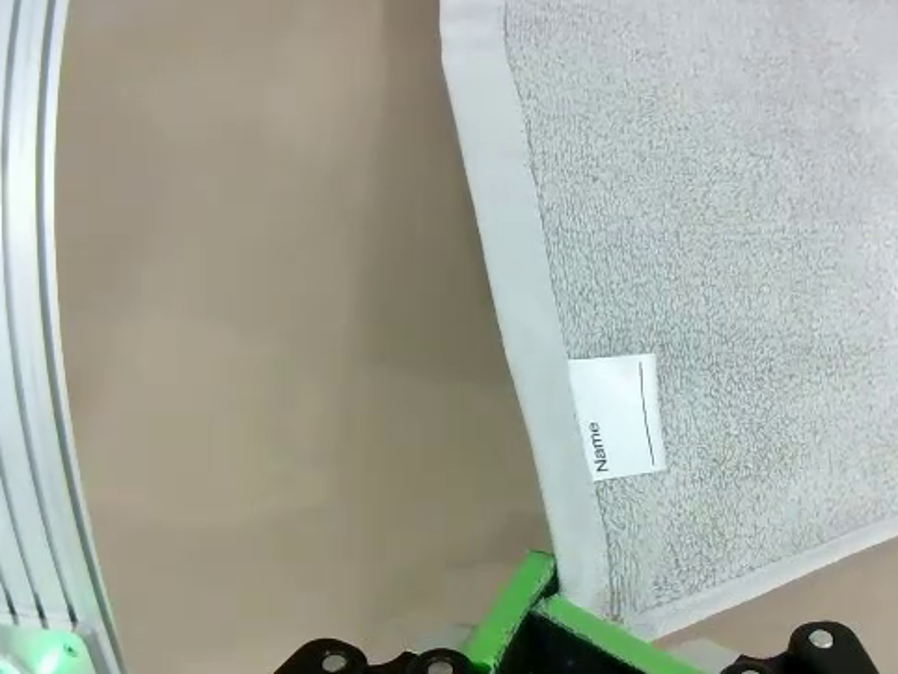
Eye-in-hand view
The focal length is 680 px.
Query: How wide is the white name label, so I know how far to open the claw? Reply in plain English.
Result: Roughly 3 centimetres.
